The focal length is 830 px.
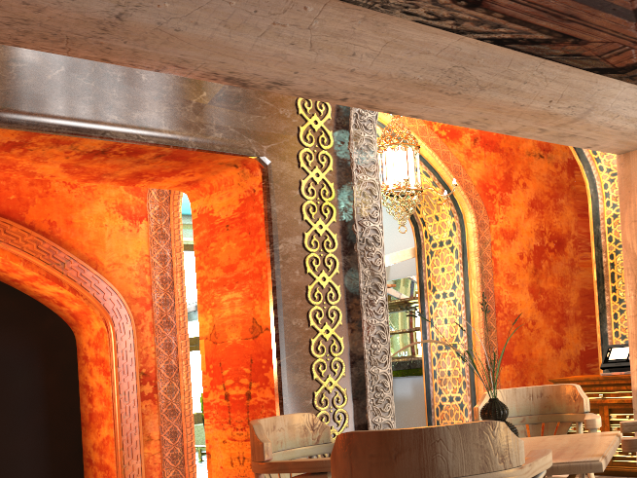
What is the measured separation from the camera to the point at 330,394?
561 centimetres

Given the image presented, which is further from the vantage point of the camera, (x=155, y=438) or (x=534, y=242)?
(x=534, y=242)

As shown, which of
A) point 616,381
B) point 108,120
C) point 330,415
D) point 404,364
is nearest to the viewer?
point 108,120

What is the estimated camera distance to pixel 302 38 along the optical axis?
10.0 feet

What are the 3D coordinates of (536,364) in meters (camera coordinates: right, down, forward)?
(2.84, 1.66, 10.87)

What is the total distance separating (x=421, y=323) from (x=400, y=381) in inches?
67.6

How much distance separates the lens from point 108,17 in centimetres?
284

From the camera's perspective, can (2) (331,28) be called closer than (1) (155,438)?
Yes

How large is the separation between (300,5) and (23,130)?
8.33ft

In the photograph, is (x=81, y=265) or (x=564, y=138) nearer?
(x=564, y=138)

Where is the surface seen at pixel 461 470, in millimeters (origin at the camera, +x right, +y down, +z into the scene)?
(424, 710, 2510)

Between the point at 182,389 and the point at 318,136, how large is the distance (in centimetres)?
356

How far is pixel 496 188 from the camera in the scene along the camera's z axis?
36.0 feet

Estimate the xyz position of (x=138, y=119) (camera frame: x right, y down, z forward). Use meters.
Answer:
(-0.96, -0.65, 5.30)

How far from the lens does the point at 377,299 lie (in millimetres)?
5782

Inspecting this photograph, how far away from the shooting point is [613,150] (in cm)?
448

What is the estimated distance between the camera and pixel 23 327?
346 inches

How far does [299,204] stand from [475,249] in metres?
5.23

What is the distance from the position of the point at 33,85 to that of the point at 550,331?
779 centimetres

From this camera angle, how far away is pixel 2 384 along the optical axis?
8608mm

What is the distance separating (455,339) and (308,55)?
26.4 ft

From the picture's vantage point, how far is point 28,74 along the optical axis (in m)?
5.06

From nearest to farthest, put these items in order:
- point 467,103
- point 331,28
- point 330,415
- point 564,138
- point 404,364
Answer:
point 331,28 < point 467,103 < point 564,138 < point 330,415 < point 404,364
